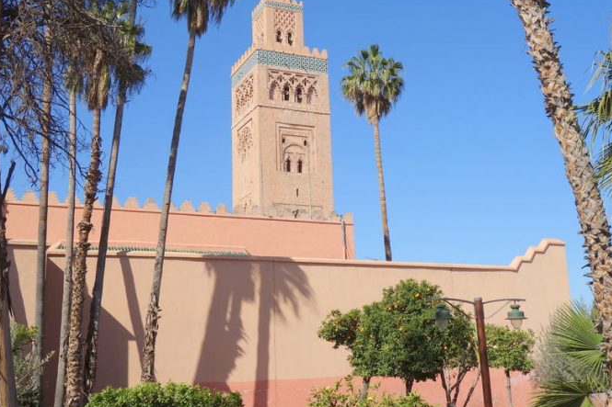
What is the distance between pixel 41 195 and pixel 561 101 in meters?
11.9

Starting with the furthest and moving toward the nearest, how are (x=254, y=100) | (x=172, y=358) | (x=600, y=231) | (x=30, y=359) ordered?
(x=254, y=100), (x=172, y=358), (x=30, y=359), (x=600, y=231)

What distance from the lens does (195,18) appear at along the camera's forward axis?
19.3 m

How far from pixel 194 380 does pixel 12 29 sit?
42.3 ft

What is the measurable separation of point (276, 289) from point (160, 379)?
12.4 feet

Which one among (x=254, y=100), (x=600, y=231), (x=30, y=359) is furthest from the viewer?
(x=254, y=100)

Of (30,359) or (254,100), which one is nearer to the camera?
(30,359)

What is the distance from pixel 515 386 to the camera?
22996 mm

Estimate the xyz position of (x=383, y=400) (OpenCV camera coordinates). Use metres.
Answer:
(0.97, 2.46, 9.15)

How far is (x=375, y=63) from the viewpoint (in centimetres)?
2948

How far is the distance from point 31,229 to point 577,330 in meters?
18.4

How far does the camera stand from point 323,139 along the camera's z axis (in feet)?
139

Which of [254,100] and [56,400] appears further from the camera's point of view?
[254,100]

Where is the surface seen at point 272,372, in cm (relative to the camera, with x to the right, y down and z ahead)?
(-84, 428, 1848)

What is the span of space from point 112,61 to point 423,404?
19.0 ft

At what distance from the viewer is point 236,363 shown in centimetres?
1805

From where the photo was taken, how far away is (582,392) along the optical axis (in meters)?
9.55

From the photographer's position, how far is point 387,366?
14.7 meters

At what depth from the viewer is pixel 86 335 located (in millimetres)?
16254

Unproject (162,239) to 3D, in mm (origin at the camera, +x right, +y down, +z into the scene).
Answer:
(-3422, 851, 17248)

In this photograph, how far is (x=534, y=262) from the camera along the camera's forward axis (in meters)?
24.1

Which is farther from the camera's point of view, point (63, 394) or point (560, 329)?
point (63, 394)

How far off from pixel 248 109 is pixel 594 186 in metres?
35.7
